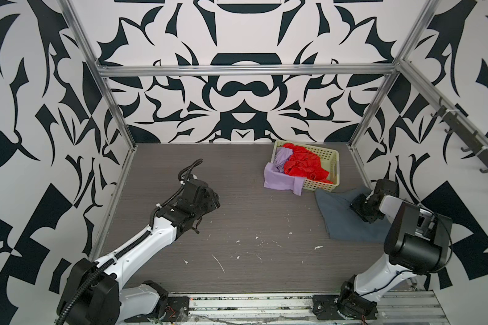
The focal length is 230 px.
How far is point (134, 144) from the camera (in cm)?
127.5
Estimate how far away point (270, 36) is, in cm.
87.3
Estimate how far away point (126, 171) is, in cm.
118.2
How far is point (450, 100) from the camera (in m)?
0.72
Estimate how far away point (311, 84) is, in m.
1.02
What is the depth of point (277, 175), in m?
1.02
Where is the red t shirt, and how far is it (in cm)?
(304, 163), 102.4 cm
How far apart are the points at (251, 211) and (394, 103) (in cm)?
75.2
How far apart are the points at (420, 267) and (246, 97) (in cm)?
85.6
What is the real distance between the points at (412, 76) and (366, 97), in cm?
22.2
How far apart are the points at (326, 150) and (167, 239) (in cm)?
85.5
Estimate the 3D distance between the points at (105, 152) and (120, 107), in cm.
22.8
